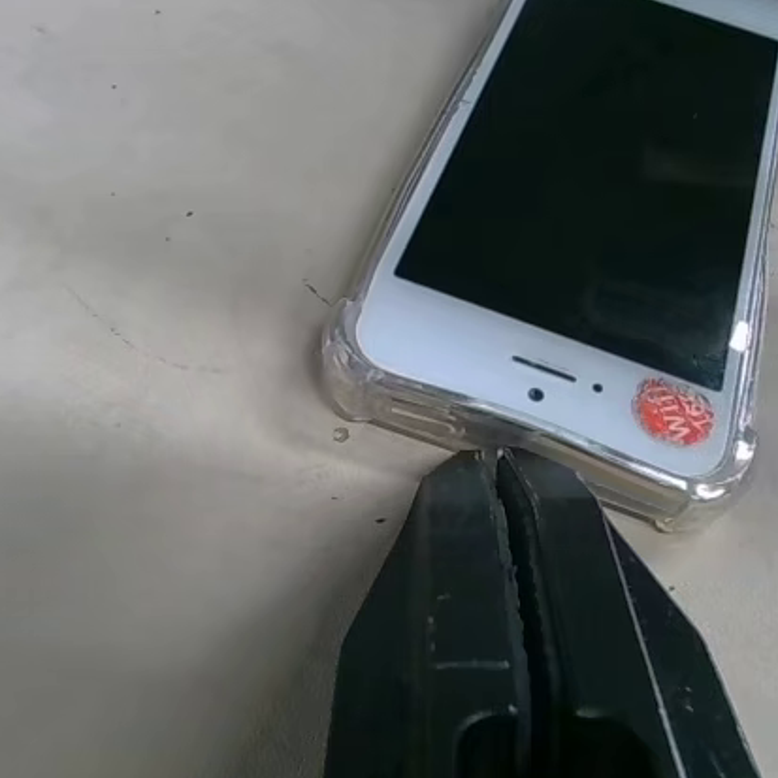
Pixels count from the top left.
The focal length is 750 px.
| estimated width of the red sticker @ (675, 415) | 1 centimetre. |
| depth reading for the phone @ (566, 277) | 11 centimetres. |
